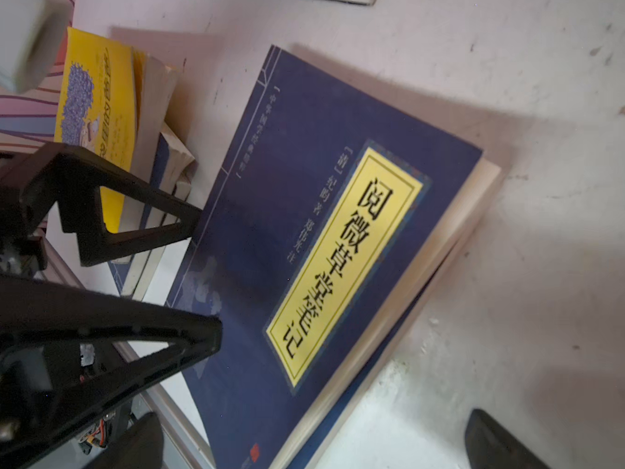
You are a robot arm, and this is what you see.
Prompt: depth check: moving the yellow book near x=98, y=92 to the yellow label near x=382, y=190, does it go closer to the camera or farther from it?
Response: closer

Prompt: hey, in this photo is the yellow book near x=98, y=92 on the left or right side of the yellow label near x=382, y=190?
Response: left

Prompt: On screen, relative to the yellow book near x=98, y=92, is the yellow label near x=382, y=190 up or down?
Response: down

